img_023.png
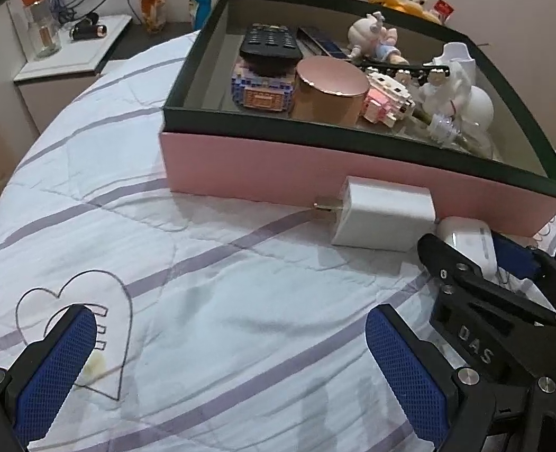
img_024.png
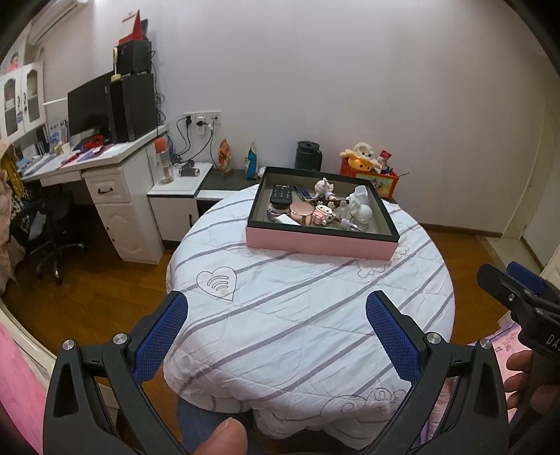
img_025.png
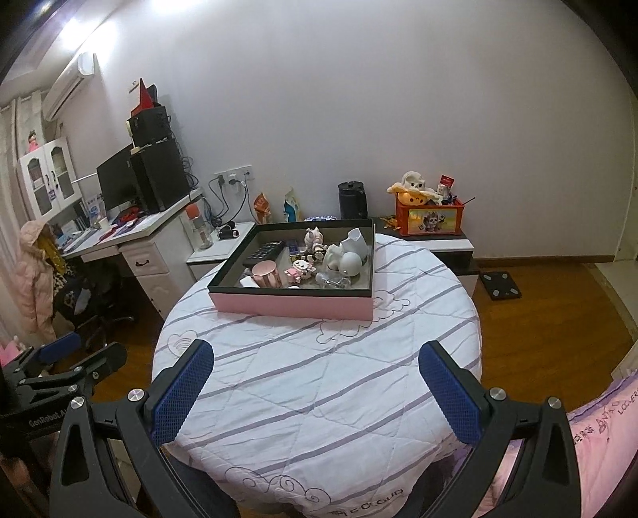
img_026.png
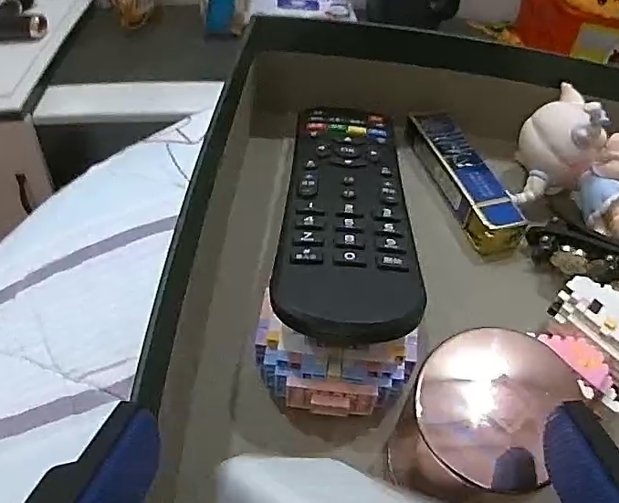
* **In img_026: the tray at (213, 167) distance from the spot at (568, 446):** 14.3 centimetres
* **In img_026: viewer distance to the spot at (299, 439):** 17.3 centimetres
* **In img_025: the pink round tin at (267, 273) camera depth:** 41.5 centimetres
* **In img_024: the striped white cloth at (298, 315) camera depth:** 29.2 centimetres
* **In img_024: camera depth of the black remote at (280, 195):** 45.5 centimetres
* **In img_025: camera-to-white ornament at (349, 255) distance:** 43.5 centimetres
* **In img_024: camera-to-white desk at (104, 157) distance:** 73.7 centimetres
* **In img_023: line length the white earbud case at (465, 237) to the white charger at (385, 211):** 6.7 centimetres
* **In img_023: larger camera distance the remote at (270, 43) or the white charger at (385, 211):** The remote
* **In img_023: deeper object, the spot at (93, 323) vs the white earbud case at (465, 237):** The white earbud case at (465, 237)
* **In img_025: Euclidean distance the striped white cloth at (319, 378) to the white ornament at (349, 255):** 22.4 centimetres
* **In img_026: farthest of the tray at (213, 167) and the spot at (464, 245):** The spot at (464, 245)
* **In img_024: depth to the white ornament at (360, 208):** 44.2 centimetres
